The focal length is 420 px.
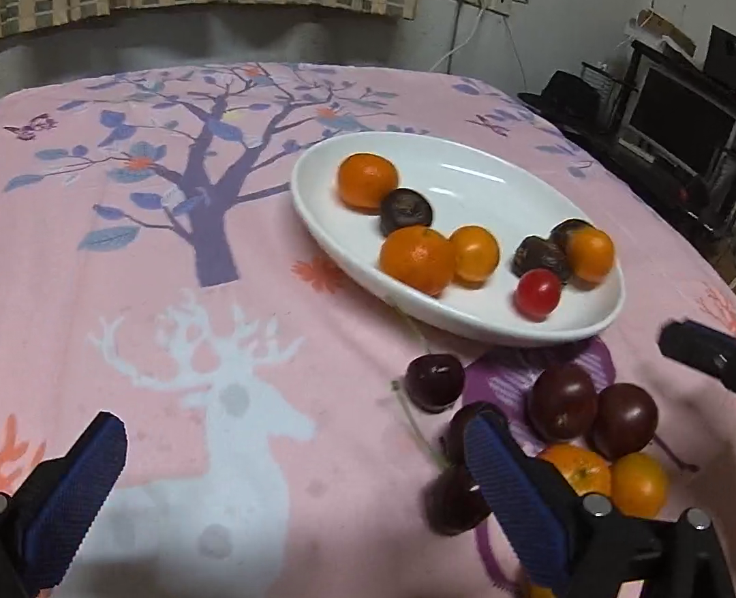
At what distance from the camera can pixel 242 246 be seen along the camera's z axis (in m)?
0.254

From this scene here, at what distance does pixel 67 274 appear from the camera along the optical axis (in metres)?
0.203

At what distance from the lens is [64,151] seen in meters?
0.306

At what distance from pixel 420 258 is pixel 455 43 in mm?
1205

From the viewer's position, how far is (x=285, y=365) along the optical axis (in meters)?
0.197

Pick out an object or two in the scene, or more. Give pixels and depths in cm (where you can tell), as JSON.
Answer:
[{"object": "white oval plate", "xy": [443, 162], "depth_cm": 38.2}, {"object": "red cherry tomato", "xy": [537, 292], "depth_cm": 24.0}, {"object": "TV stand", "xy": [689, 138]}]

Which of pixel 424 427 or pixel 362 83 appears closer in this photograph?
pixel 424 427

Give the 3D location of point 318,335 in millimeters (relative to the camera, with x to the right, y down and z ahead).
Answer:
(-25, 18, 214)

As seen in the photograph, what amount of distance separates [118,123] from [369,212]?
29.1cm

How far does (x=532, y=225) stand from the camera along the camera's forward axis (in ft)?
1.150

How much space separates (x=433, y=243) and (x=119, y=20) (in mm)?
1033

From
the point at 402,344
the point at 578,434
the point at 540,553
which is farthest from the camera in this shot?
the point at 402,344

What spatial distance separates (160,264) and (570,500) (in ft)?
0.778

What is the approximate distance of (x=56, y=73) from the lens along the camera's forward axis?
73.1 centimetres

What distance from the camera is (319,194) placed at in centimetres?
29.1

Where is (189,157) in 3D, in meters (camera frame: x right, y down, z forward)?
(-0.154, -0.126, 0.330)

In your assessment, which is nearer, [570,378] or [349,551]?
[349,551]

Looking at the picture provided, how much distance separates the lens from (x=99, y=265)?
21.6cm
